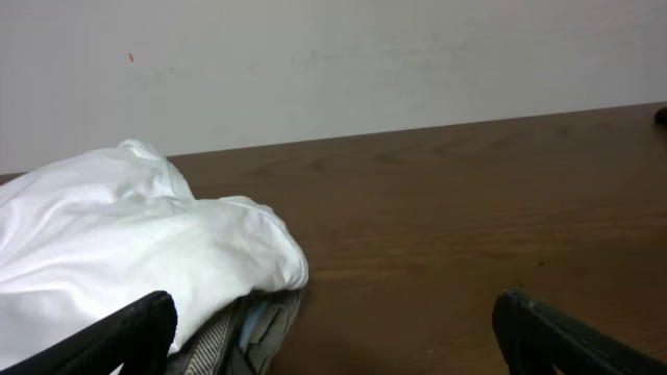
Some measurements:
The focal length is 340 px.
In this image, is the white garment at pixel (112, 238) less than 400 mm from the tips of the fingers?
Yes.
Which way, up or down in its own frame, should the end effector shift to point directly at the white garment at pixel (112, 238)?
Down.
